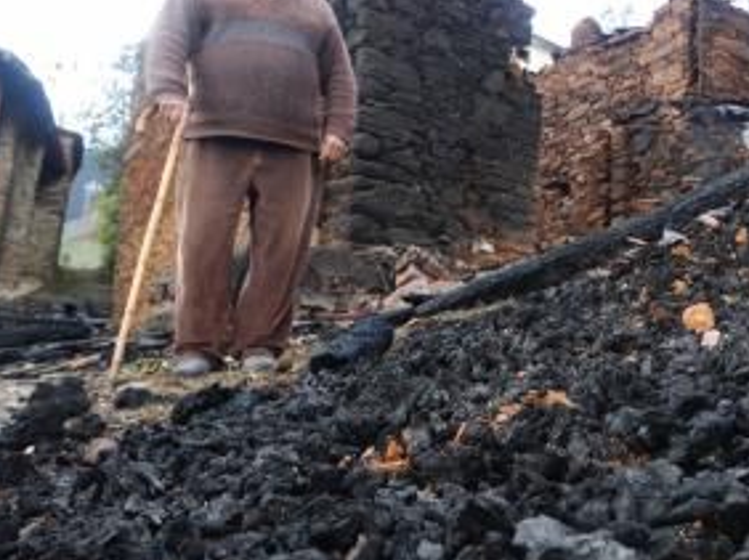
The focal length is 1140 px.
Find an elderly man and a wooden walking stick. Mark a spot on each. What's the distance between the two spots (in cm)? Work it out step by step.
Elderly man: at (245, 134), depth ≈ 391.0 cm
Wooden walking stick: at (147, 245), depth ≈ 409.5 cm
Gap in the image plane ≈ 55.3 cm
Depth gap = 409.5 − 391.0 = 18.5 cm
Distance = √(gap in the image plane² + depth gap²) = √(55.3² + 18.5²) = 58.3 cm
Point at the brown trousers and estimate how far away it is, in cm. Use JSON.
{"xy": [269, 242], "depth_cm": 399.4}
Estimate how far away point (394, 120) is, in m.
5.754
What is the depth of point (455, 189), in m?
6.033
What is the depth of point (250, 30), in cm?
397.5
